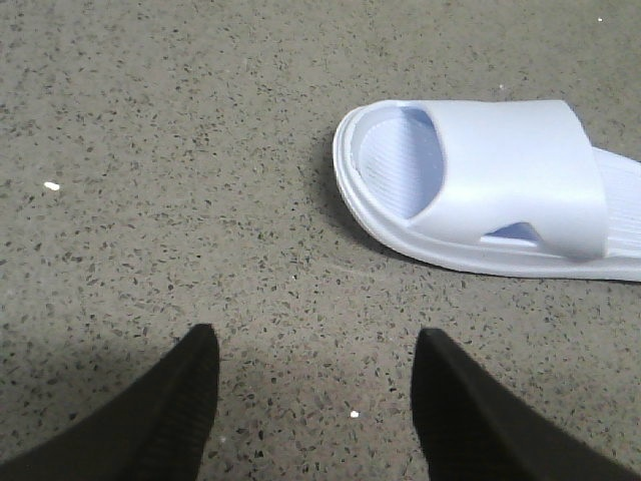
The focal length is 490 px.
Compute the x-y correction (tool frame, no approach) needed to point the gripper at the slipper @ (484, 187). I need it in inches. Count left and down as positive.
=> -3.0, -0.2
